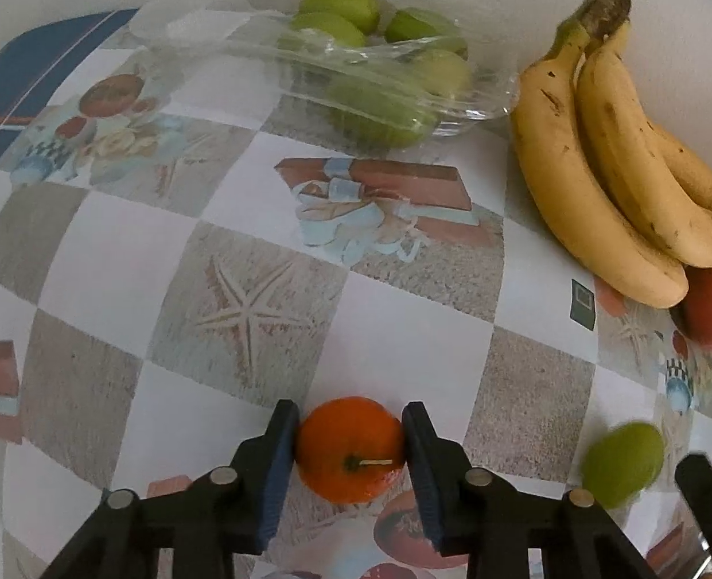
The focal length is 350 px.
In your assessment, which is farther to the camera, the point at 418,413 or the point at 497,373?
the point at 497,373

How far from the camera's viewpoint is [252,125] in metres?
0.15

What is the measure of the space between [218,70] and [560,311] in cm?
22.2

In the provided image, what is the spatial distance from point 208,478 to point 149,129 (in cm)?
16.2

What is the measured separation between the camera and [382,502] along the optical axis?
0.357 ft

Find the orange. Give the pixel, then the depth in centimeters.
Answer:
(349, 449), 9.2 centimeters

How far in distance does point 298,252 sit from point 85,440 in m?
0.11

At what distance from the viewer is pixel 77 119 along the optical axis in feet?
0.46

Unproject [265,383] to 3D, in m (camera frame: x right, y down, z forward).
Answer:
(-0.031, 0.032, 0.114)

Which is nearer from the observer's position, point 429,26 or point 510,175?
point 429,26

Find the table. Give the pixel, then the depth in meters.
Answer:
[414,337], 0.129 meters

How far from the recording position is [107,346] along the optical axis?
4.19 inches

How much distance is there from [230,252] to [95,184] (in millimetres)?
82

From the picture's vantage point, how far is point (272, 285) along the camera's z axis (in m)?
0.12

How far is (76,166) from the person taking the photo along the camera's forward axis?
0.420ft

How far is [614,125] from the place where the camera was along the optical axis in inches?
4.22

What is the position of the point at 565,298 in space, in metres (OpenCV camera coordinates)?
(0.100, 0.003, 0.148)

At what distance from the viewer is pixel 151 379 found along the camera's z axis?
10.7cm

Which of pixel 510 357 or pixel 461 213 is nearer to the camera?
pixel 510 357
